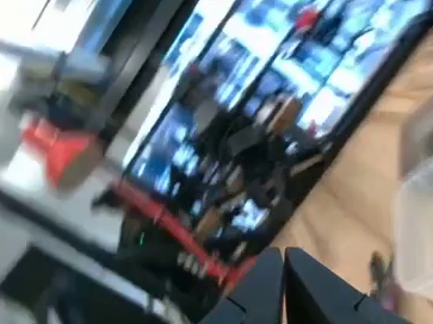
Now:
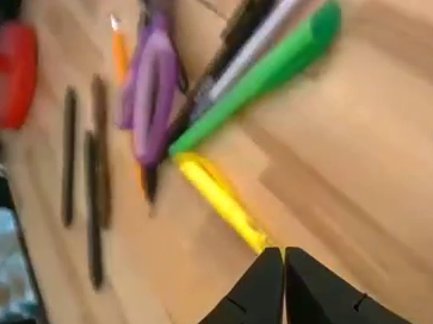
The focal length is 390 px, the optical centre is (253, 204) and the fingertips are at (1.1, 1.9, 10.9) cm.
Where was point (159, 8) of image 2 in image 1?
[390, 293]
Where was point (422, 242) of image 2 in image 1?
out of view
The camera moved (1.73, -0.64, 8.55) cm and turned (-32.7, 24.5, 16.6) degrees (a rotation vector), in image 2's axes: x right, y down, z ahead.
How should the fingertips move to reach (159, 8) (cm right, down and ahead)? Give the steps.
Match in image 1: (390, 293)
Lens distortion: too large to triangulate
Estimated depth ~ 27.9 cm
Right of the camera ~ -6.9 cm
Down from the camera ~ -14.2 cm
From the fingertips = (right, down, depth) - fingertips = (-6.9, -14.2, 27.9) - (1.1, 1.9, 10.9) = (-8.0, -16.1, 17.0) cm
Between the fingers? no
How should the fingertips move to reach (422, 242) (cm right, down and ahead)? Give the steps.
Match in image 1: out of view, so can't triangulate
Estimated depth ~ 15.5 cm
Right of the camera = (x - centre x) * depth / focal length = (422 - 253) * 15.5 / 390 = 6.7 cm
Down from the camera = (y - centre y) * depth / focal length = (242 - 204) * 15.5 / 390 = 1.5 cm
From the fingertips = (right, down, depth) - fingertips = (6.7, 1.5, 15.5) - (1.1, 1.9, 10.9) = (5.6, -0.4, 4.6) cm
Between the fingers? no
